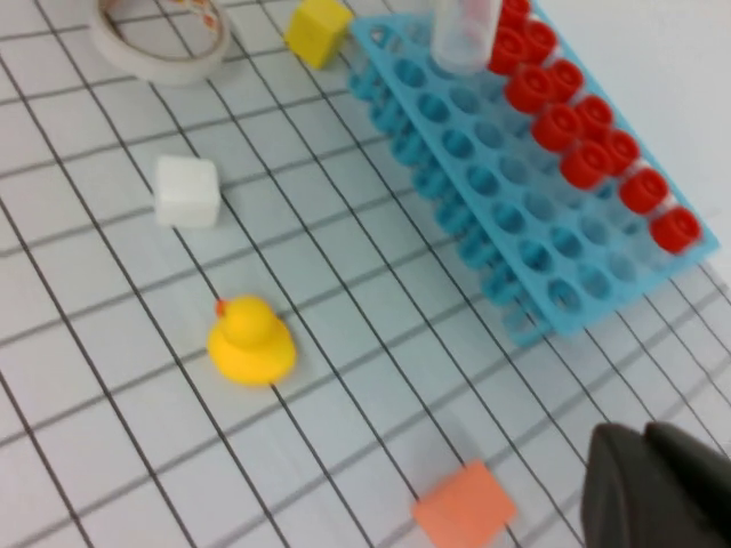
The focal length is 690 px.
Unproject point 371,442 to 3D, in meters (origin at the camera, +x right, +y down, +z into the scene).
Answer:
(0.009, 0.094, 0.404)

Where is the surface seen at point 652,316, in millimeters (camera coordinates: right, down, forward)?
(235, 28, 551)

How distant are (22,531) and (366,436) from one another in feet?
0.596

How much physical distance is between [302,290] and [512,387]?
15.6 centimetres

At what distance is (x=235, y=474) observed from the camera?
14.33 inches

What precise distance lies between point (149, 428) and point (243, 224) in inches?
5.67

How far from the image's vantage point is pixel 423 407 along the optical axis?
0.428 metres

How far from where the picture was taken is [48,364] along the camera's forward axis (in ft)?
1.162

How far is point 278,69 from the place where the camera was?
51.6 centimetres

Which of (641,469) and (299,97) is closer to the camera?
(641,469)

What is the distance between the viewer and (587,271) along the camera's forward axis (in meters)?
0.479

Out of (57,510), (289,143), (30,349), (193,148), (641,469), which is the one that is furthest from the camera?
(289,143)

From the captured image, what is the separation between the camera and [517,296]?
48.2 cm

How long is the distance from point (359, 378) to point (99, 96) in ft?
0.796

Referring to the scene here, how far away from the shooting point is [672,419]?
50.6 centimetres

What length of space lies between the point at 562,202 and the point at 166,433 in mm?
315

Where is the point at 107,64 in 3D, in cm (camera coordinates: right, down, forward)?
(-16.3, -14.2, 45.6)

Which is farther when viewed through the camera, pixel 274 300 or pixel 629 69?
pixel 629 69

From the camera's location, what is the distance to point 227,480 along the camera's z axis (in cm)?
36.1

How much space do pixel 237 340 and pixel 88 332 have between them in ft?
0.260

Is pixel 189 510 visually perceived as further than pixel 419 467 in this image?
No

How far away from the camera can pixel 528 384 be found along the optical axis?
1.541 ft

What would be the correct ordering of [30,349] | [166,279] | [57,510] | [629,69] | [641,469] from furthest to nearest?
[629,69] → [166,279] → [30,349] → [57,510] → [641,469]
